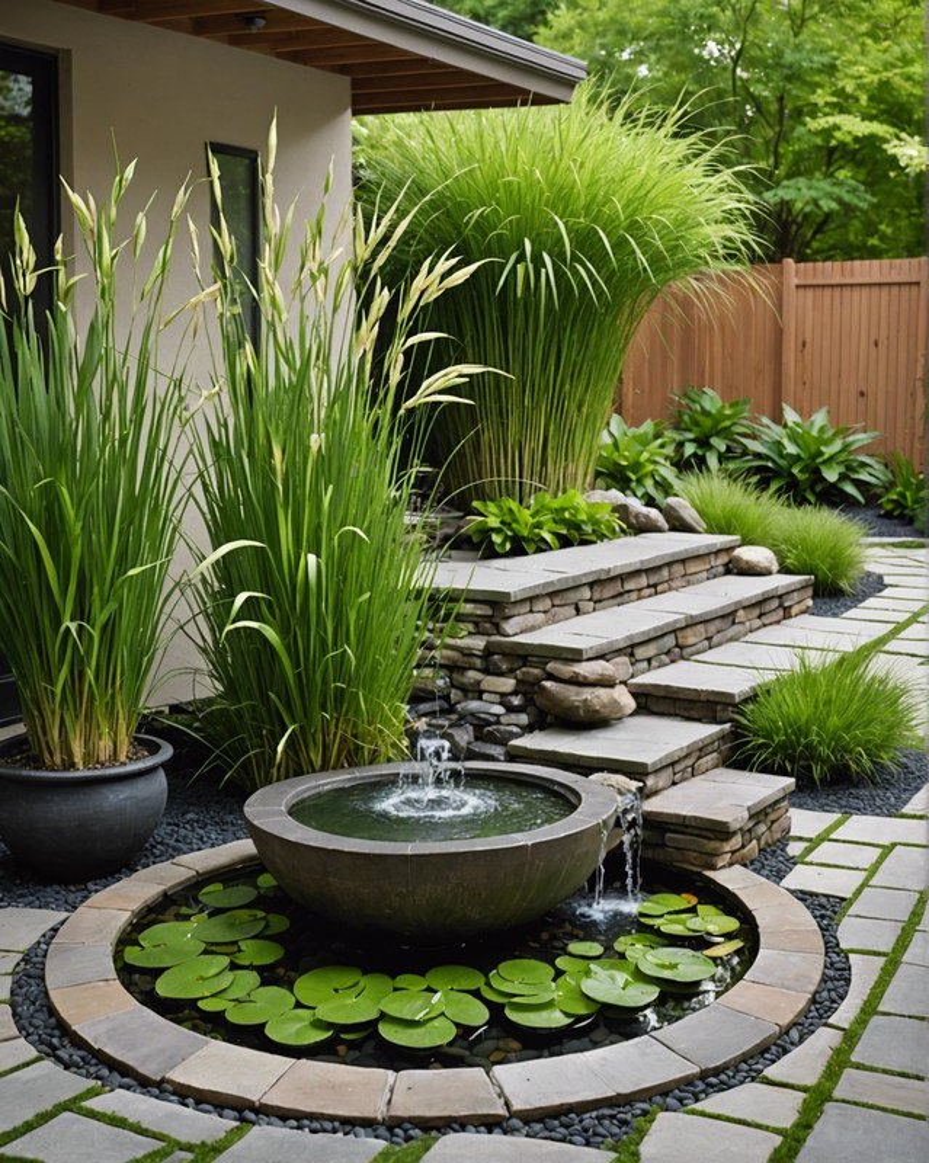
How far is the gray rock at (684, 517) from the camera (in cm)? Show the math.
Edges: (667, 497), (701, 533)
Real span ≈ 25.9 cm
Span in the image = √((701 - 667)² + (533 - 497)²) = 50 px
Focal length ≈ 1390 px
Depth = focal length × real span / span in the image = 1390 × 25.9 / 50 = 720.0 cm
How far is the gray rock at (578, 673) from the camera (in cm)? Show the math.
Edges: (545, 670), (618, 675)
Real span ≈ 25.2 cm
Span in the image = √((618 - 545)² + (675 - 670)²) = 73 px
Depth = focal length × real span / span in the image = 1390 × 25.2 / 73 = 479.8 cm
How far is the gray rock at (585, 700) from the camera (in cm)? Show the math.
Edges: (534, 702), (636, 707)
Real span ≈ 34.4 cm
Span in the image = √((636 - 534)² + (707 - 702)²) = 102 px
Depth = focal length × real span / span in the image = 1390 × 34.4 / 102 = 468.8 cm
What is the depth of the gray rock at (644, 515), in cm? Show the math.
Edges: (614, 506), (667, 531)
Real span ≈ 29.3 cm
Span in the image = √((667 - 614)² + (531 - 506)²) = 59 px
Depth = focal length × real span / span in the image = 1390 × 29.3 / 59 = 690.3 cm
